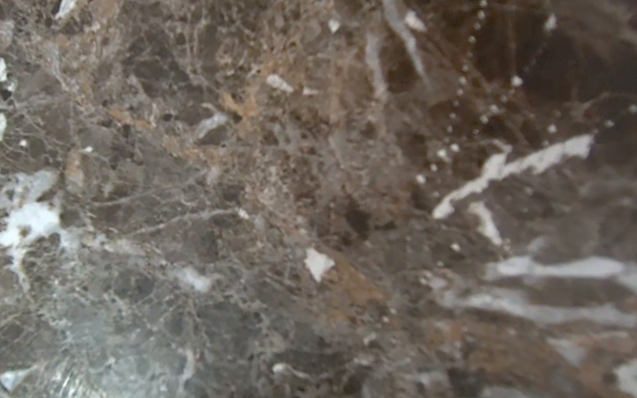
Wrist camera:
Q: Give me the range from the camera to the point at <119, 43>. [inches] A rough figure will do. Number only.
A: 5
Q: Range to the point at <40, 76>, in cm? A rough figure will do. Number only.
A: 12
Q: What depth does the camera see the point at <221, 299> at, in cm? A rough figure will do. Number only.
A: 11
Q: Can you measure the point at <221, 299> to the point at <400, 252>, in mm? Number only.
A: 46
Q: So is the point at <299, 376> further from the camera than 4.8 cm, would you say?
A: yes
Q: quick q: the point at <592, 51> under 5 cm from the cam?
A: no
